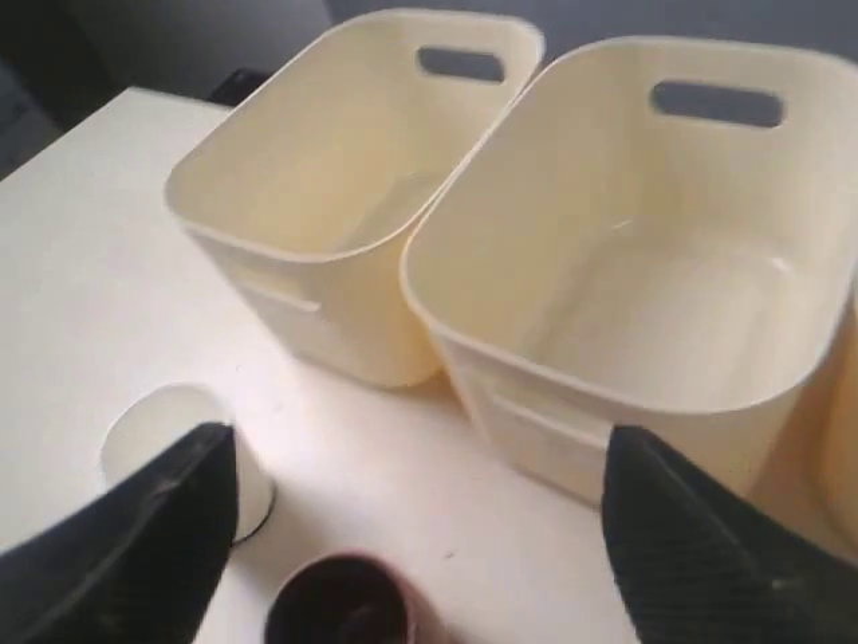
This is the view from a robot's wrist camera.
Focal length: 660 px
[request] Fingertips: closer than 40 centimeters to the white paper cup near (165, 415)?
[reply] yes
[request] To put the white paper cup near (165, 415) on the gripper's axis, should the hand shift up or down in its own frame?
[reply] down
